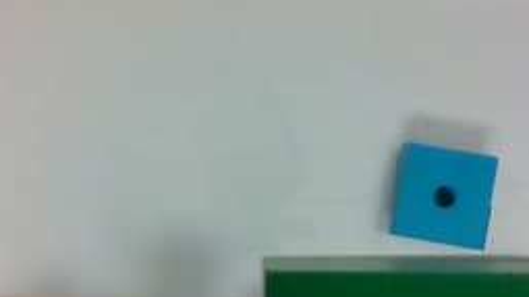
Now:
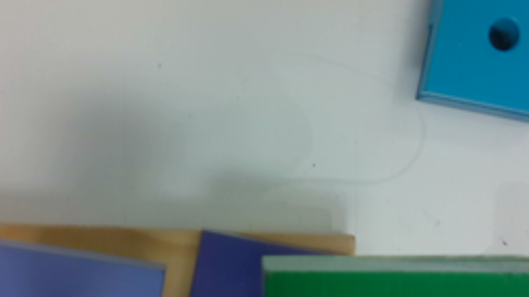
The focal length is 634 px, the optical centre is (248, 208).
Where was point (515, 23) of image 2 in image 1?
[453, 188]
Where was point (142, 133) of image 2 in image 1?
[203, 261]
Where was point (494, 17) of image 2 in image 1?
[438, 185]
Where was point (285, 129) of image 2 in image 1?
[300, 256]
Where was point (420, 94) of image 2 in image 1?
[392, 230]
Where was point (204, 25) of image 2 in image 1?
[244, 188]
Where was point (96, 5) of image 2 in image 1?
[173, 177]
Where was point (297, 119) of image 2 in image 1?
[308, 248]
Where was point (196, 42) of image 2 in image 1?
[239, 199]
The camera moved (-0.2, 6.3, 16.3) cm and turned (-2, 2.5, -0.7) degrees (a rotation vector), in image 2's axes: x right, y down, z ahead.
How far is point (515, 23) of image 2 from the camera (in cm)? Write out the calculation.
Match in image 1: (453, 188)
Lens distortion: small
With the camera's turn undone = (453, 188) rotated by (2, -2.5, 0.7) degrees = (424, 169)
Disparity in y = 169 - 23 = 146 px
Pixels from centre = 169 - 208 = -39 px
Depth = (focal length · move down - pixels from centre · move ahead) / disparity = (634 · 6.3 - (-39) · 16.3) / 146 = (3994.2 - (-635.7)) / 146 = 4629.9 / 146 = 31.7 cm
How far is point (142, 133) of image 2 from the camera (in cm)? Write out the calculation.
Match in image 1: (203, 261)
Lens distortion: small
With the camera's turn undone = (203, 261) rotated by (2, -2.5, 0.7) degrees = (175, 238)
Disparity in y = 238 - 133 = 105 px
Pixels from centre = 238 - 208 = 30 px
Depth = (focal length · move down - pixels from centre · move ahead) / disparity = (634 · 6.3 - 30 · 16.3) / 105 = (3994.2 - 489) / 105 = 3505.2 / 105 = 33.4 cm
